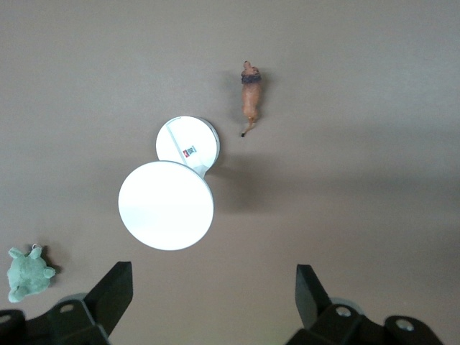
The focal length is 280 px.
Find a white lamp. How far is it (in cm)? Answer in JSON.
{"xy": [165, 198], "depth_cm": 33.2}
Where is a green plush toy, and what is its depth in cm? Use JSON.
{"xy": [29, 273], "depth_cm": 62.7}
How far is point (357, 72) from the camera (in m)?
0.49
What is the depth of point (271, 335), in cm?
63.3
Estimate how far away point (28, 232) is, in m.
0.65
